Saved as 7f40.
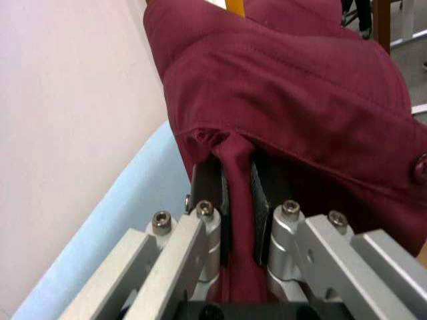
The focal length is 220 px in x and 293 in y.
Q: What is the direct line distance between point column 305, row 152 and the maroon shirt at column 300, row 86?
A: about 29 mm
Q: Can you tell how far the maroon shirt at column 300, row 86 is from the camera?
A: about 120 mm
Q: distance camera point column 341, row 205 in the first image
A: about 135 mm
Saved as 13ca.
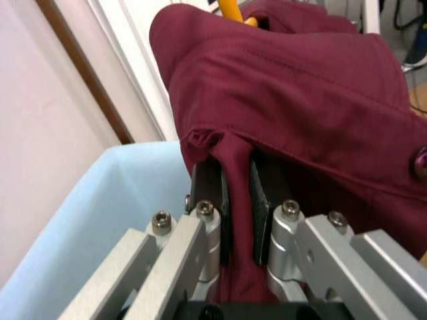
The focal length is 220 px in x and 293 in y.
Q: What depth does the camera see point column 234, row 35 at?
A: about 125 mm
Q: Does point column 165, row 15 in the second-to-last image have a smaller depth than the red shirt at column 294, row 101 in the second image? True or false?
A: false
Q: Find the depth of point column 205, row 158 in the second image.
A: about 127 mm
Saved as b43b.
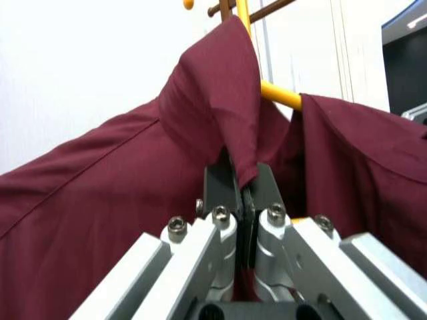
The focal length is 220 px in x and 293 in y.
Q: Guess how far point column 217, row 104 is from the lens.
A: about 127 mm
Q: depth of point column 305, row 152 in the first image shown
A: about 126 mm
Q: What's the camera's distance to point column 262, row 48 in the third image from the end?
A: about 122 mm
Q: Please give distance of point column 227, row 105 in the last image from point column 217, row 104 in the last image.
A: about 6 mm
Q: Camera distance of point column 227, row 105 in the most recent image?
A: about 126 mm
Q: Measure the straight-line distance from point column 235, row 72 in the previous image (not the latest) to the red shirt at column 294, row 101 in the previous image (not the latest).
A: about 34 mm
